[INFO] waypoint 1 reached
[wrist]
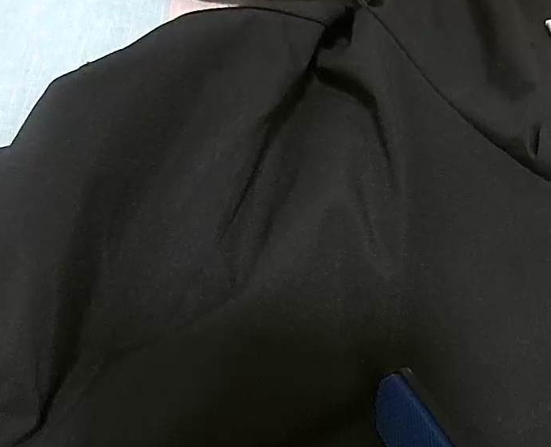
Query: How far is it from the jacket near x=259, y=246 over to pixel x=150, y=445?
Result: Roughly 0.05 m.
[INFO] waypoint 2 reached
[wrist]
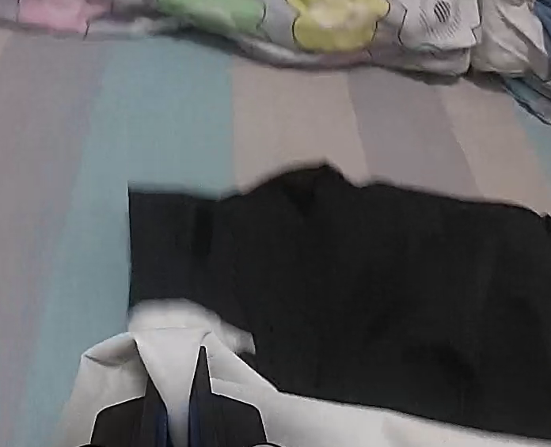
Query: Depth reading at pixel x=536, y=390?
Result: Roughly 0.29 m.
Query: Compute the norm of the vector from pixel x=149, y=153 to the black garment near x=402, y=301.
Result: Roughly 0.28 m.
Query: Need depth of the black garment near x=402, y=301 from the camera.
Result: Roughly 0.31 m.
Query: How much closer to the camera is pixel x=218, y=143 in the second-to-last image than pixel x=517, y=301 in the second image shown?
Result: 0.20 m.
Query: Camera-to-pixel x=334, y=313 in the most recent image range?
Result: Roughly 0.32 m.
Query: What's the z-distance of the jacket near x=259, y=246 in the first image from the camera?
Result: Roughly 0.11 m.
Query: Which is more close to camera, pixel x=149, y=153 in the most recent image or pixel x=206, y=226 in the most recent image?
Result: Pixel x=206, y=226 in the most recent image.
